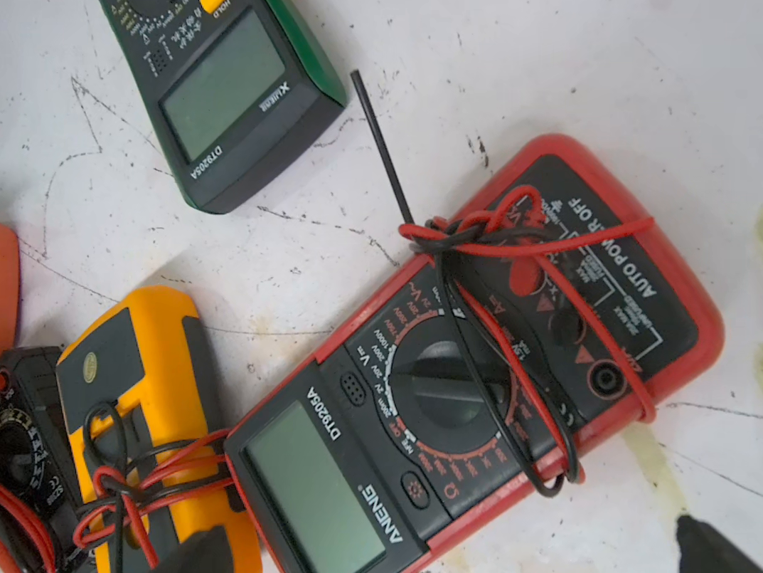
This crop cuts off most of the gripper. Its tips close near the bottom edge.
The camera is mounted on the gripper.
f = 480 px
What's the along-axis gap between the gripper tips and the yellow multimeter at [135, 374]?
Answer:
Looks like 10.8 cm.
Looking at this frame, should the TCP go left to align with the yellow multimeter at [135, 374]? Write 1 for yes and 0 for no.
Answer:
1
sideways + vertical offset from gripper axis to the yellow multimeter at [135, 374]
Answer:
Shift 13.8 cm to the left and 4.1 cm down.
